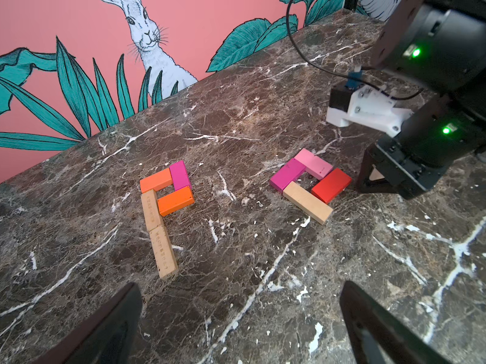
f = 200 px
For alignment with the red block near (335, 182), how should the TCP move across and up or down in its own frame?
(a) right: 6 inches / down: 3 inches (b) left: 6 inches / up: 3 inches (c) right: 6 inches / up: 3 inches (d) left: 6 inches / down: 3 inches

(a) right: 6 inches / down: 3 inches

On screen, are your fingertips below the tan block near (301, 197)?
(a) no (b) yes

(b) yes

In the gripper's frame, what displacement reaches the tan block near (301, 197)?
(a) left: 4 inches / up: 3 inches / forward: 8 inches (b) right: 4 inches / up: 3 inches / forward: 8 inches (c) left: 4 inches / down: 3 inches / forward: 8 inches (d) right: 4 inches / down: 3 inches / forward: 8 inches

(d) right: 4 inches / down: 3 inches / forward: 8 inches

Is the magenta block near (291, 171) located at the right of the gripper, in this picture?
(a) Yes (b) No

(a) Yes

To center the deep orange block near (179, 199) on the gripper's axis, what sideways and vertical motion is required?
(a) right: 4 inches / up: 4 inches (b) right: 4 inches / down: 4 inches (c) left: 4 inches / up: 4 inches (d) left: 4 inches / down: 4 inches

(d) left: 4 inches / down: 4 inches

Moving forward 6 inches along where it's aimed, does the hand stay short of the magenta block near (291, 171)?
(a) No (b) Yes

(b) Yes

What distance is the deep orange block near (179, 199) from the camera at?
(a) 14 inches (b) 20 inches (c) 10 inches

(a) 14 inches

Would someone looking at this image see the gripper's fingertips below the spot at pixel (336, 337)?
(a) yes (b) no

(b) no

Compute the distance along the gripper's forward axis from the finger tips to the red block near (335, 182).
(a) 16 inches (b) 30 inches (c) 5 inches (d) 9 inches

(d) 9 inches

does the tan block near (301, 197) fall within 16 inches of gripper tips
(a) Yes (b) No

(a) Yes

